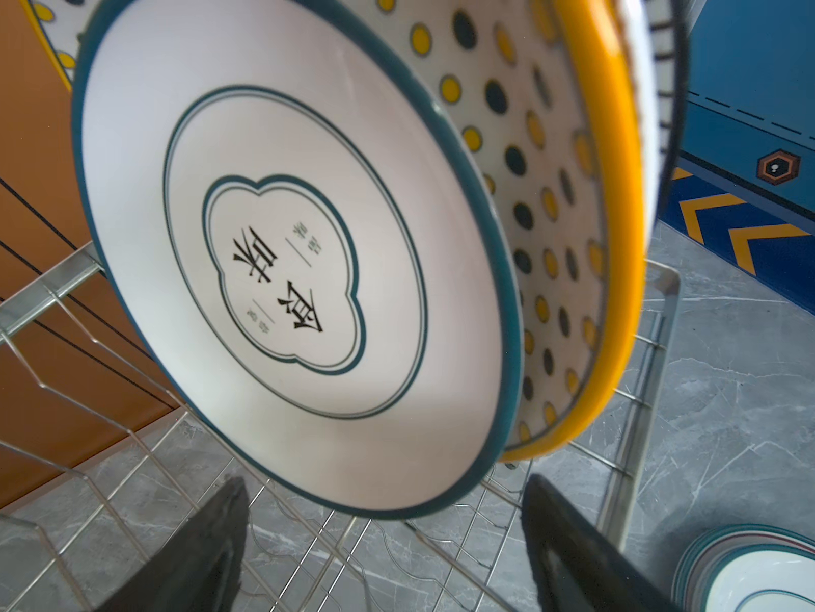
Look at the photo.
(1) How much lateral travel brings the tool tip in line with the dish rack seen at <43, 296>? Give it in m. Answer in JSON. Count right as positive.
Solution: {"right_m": -0.171}
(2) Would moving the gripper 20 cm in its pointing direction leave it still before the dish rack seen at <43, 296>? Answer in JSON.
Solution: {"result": false}
